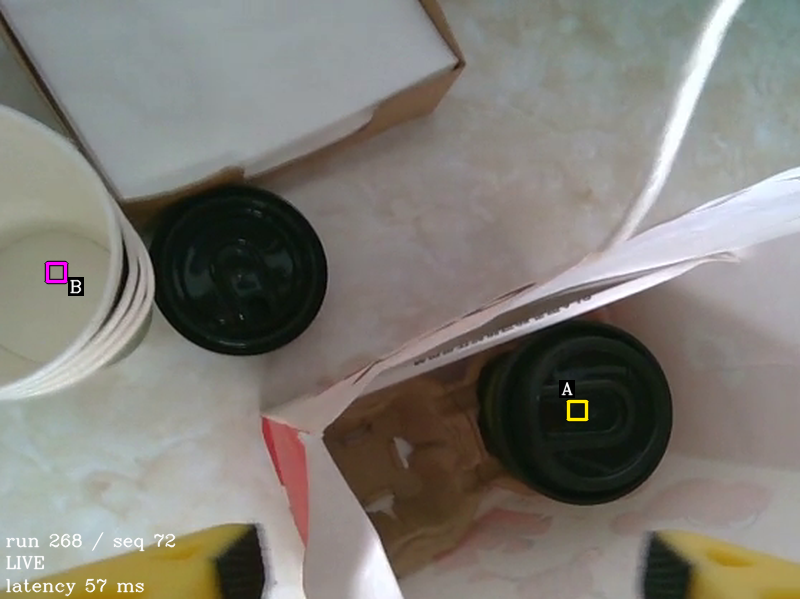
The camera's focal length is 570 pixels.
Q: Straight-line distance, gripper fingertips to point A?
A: About 18.0 cm.
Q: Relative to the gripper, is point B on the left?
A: Yep.
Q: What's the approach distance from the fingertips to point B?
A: About 17.3 cm.
